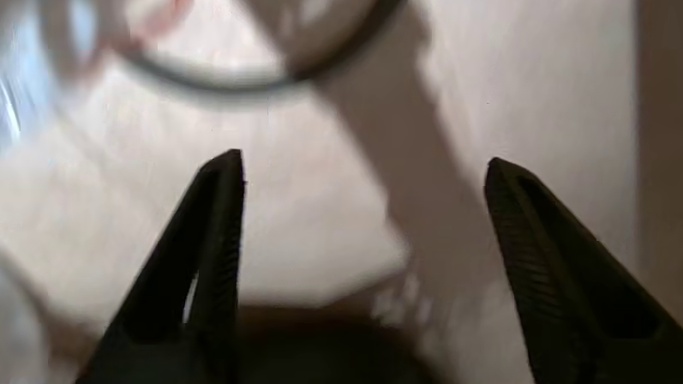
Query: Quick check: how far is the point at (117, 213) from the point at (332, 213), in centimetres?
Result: Around 21.3 centimetres, point to point.
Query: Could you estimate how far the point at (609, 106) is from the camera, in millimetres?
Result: That's 578 millimetres.
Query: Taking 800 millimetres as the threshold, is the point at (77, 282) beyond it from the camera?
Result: no
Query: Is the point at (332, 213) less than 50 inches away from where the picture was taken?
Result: yes
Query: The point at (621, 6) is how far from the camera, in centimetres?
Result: Maybe 49.9 centimetres.
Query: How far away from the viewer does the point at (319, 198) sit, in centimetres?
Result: It's roughly 56.7 centimetres from the lens.
